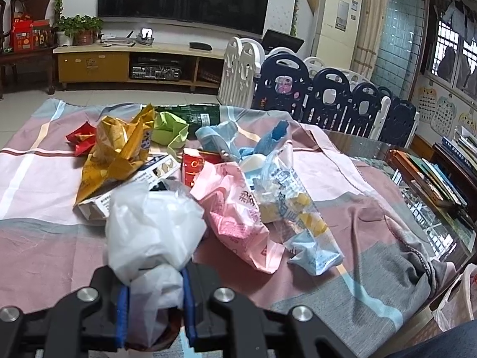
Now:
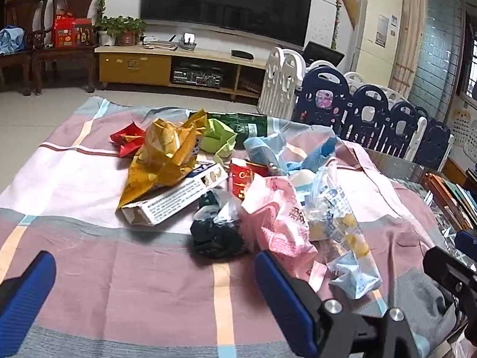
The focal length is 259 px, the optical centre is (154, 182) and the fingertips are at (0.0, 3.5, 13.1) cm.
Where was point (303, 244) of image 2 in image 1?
[252, 225]
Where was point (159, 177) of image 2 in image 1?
[110, 172]
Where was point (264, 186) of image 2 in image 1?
[214, 173]
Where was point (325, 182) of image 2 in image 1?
[277, 165]
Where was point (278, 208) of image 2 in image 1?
[226, 192]
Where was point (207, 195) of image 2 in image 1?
[158, 186]
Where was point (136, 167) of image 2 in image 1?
[90, 164]
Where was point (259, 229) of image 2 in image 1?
[209, 214]
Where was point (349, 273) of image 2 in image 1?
[305, 250]
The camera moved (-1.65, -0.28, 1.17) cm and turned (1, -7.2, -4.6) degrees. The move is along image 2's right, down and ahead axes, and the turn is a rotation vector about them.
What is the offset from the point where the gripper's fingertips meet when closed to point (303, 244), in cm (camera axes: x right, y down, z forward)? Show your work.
Same point in image 1: (252, 225)
Lens distortion: too large to triangulate
Estimated depth ~ 18.0 cm
Right of the camera ~ 12.1 cm
Down from the camera ~ 5.0 cm
From the fingertips = (right, down, depth) - fingertips = (12.1, 5.0, 18.0) - (0.0, 3.5, 13.1) = (12.1, 1.5, 4.9) cm
Between the fingers? no
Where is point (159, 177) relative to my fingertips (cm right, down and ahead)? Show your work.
Same point in image 1: (110, 172)
Lens distortion: too large to triangulate
Estimated depth ~ 25.6 cm
Right of the camera = (x - centre x) * depth / focal length = (159 - 154) * 25.6 / 259 = 0.5 cm
Down from the camera = (y - centre y) * depth / focal length = (177 - 182) * 25.6 / 259 = -0.5 cm
From the fingertips = (right, down, depth) - fingertips = (0.5, -0.5, 25.6) - (0.0, 3.5, 13.1) = (0.5, -4.0, 12.5) cm
Between the fingers? no
